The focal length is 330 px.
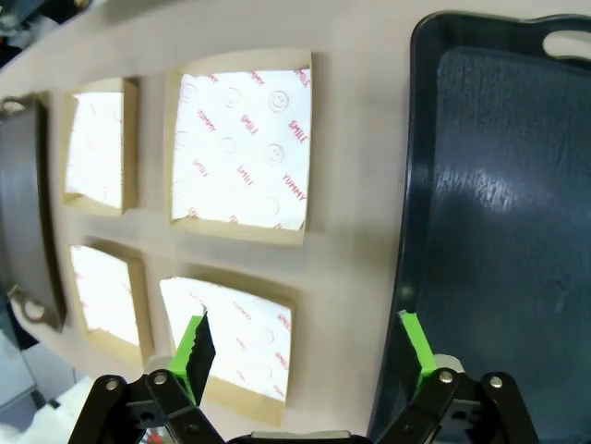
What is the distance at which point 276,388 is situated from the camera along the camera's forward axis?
32.6 centimetres

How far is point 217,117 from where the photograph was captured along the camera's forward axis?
0.281 metres

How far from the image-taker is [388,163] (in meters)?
0.240

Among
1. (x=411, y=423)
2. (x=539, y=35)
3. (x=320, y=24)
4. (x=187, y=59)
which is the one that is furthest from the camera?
(x=187, y=59)

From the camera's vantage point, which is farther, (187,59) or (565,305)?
(187,59)

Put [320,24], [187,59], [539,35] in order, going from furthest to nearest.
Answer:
[187,59]
[320,24]
[539,35]

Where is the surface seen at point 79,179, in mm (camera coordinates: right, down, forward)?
(-282, -66, 370)

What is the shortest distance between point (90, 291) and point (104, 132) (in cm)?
20.7

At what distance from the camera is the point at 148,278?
35.7 centimetres

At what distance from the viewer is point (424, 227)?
23.2cm

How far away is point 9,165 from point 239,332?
1.802 ft

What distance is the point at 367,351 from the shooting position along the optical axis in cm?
28.0

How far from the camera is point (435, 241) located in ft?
0.772

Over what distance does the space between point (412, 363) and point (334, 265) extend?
6.49 inches

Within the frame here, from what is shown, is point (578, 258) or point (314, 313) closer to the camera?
point (578, 258)

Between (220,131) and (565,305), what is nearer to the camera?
(565,305)

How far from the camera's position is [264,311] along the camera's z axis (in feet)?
0.999

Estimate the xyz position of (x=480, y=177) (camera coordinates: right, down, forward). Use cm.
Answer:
(13.2, -3.8, 21.3)

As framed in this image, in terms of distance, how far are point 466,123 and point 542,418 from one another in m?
0.287

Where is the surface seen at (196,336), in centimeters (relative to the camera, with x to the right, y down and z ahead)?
(-3.9, 4.1, 12.3)

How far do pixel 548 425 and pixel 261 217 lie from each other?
35.6cm

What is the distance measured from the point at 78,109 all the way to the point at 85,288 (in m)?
0.235

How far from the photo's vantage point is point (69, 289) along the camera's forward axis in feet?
1.435
